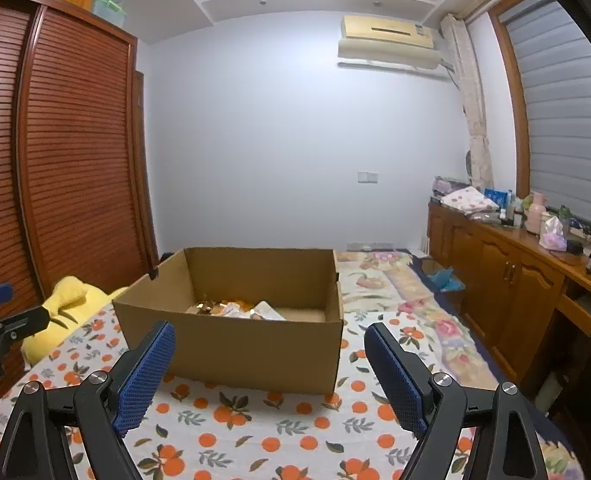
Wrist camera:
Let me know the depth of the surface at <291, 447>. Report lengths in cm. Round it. 22 cm.
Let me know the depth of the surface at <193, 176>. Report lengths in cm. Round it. 214 cm.
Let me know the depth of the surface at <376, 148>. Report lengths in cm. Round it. 203 cm.
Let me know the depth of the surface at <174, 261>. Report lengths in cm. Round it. 46 cm.
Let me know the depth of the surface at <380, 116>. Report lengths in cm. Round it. 195 cm.
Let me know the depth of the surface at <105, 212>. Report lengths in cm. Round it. 97 cm.
